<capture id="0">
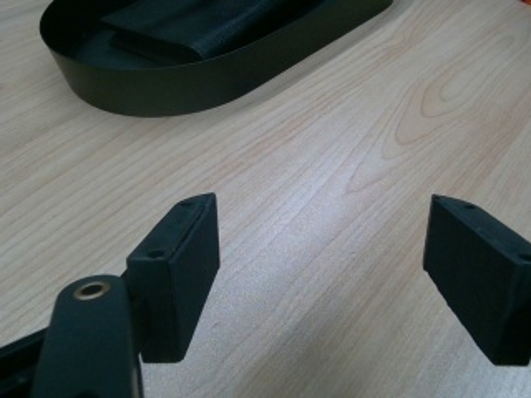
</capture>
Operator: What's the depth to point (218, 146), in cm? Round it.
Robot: 20 centimetres, roughly.
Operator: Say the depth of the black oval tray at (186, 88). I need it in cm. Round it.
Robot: Maybe 20 centimetres.
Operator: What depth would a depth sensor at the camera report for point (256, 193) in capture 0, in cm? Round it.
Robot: Looks like 17 centimetres.
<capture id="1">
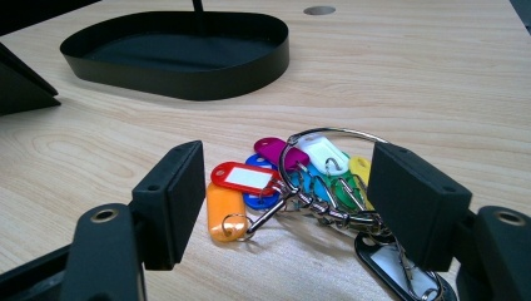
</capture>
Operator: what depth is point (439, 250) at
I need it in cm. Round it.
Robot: Point (439, 250) sits about 7 centimetres away.
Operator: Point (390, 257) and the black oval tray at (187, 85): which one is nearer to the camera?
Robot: Point (390, 257) is in front.
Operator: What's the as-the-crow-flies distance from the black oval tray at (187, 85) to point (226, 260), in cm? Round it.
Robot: I'd say 17 centimetres.
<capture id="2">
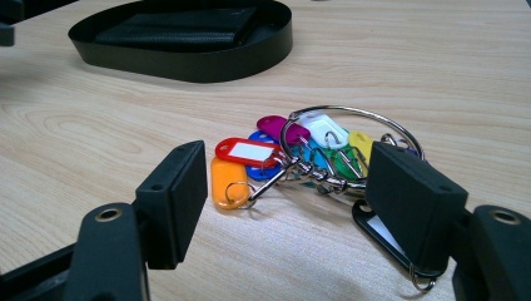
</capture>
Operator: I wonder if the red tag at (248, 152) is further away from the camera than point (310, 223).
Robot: Yes
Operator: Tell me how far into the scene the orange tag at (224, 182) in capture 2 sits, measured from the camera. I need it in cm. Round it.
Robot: Estimated at 16 centimetres.
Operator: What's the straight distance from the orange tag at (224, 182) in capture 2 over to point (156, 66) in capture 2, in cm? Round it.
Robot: Close to 17 centimetres.
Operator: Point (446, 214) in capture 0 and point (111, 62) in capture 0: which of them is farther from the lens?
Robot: Point (111, 62) in capture 0 lies farther out.
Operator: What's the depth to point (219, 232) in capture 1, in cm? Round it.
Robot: Roughly 14 centimetres.
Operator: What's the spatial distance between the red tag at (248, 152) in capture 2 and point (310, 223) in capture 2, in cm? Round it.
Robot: Just about 6 centimetres.
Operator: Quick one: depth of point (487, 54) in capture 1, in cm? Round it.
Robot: Looks like 27 centimetres.
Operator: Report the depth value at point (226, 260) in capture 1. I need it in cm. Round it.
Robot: It's about 14 centimetres away.
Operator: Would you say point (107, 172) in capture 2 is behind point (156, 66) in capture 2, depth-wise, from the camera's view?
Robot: No
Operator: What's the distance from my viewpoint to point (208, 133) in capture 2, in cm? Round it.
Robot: I'd estimate 21 centimetres.
